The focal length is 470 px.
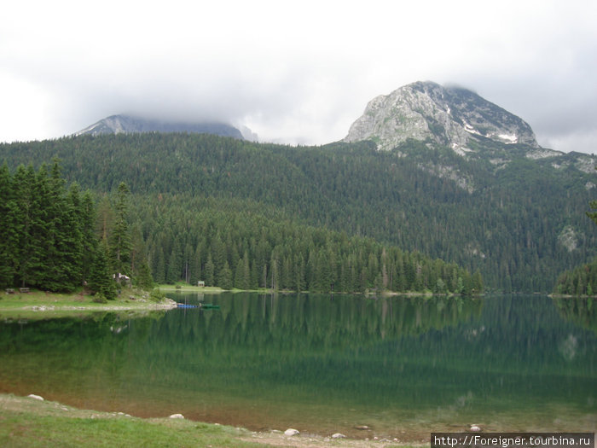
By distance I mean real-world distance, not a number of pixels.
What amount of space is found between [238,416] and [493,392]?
18245 mm

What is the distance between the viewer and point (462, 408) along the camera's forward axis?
1050 inches

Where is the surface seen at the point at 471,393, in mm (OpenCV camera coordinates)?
(11314, 11118, 30469)

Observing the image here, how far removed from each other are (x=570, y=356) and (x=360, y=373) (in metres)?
26.1

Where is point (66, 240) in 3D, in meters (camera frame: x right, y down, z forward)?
(-32.98, 2.31, 66.25)

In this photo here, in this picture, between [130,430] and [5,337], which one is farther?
[5,337]

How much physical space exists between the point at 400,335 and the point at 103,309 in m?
41.0

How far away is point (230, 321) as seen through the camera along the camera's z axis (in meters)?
64.0

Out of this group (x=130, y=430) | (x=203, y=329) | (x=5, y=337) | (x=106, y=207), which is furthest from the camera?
(x=106, y=207)

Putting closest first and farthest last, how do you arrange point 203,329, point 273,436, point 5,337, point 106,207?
point 273,436
point 5,337
point 203,329
point 106,207

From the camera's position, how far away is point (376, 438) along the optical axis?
20.2 metres

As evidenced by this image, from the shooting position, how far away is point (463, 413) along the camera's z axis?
25.6 metres

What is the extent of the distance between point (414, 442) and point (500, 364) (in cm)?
2631

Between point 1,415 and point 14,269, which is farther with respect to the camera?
point 14,269

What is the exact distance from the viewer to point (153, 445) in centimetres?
1434

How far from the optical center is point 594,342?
56969 millimetres

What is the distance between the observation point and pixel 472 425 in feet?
75.6

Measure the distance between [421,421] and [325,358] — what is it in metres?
17.6

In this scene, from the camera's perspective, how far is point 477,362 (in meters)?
42.8

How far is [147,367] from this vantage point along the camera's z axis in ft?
105

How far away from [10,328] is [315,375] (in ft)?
100

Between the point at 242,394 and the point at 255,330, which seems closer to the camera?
the point at 242,394

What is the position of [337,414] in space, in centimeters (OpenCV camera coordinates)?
(200, 979, 2395)
